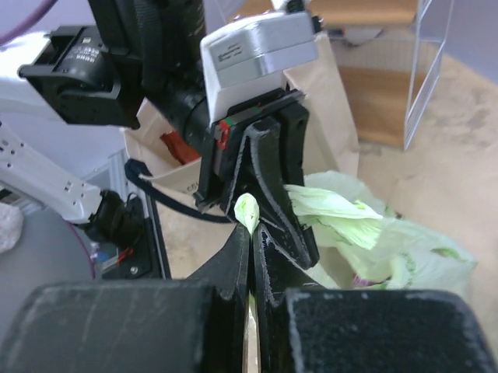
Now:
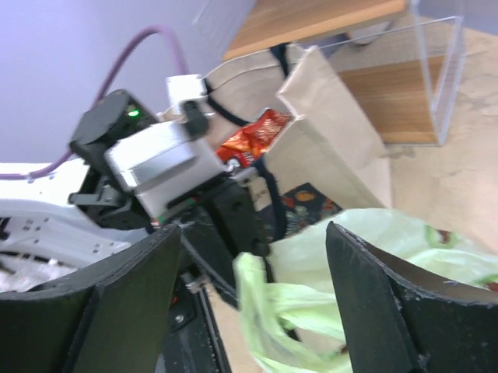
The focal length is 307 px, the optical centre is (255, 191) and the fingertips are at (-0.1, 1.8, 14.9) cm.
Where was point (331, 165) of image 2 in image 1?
[316, 146]
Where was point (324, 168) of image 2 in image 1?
[310, 147]
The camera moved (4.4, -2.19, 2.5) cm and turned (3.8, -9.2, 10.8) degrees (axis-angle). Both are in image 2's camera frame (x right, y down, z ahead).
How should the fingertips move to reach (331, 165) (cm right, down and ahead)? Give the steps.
Same point in image 1: (316, 146)
Lens distortion: small
With the camera's turn undone = (316, 146) rotated by (-3.8, 9.2, -10.8) degrees = (360, 149)
Shift in x = 360 - 331 = 29 px
Pixels from centre = 360 - 255 = 105 px
Depth = (focal length * move right - pixels from centre * move ahead) / shift = (307 * 4.4 - 105 * 2.5) / 29 = (1350.8 - 262.5) / 29 = 1088.3 / 29 = 37.5 cm
Right of the camera = (x - centre x) * depth / focal length = (331 - 255) * 37.5 / 307 = 9.3 cm
Down from the camera = (y - centre y) * depth / focal length = (165 - 191) * 37.5 / 307 = -3.2 cm
Offset = (right, down, depth) - fingertips = (9.3, -3.2, 37.5) - (-0.1, 1.8, 14.9) = (9.4, -5.0, 22.6) cm
Would the fingertips close on that exact spot? no
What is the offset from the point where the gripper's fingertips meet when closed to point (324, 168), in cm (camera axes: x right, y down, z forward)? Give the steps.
Same point in image 1: (310, 147)
Lens distortion: small
With the camera's turn undone = (310, 147) rotated by (-3.8, 9.2, -10.8) degrees = (354, 152)
Shift in x = 354 - 324 = 30 px
Pixels from centre = 354 - 255 = 99 px
Depth = (focal length * move right - pixels from centre * move ahead) / shift = (307 * 4.4 - 99 * 2.5) / 30 = (1350.8 - 247.5) / 30 = 1103.3 / 30 = 36.8 cm
Right of the camera = (x - centre x) * depth / focal length = (324 - 255) * 36.8 / 307 = 8.3 cm
Down from the camera = (y - centre y) * depth / focal length = (168 - 191) * 36.8 / 307 = -2.8 cm
Offset = (right, down, depth) - fingertips = (8.3, -2.8, 36.8) - (-0.1, 1.8, 14.9) = (8.4, -4.6, 21.9) cm
Would the fingertips close on that exact spot? no
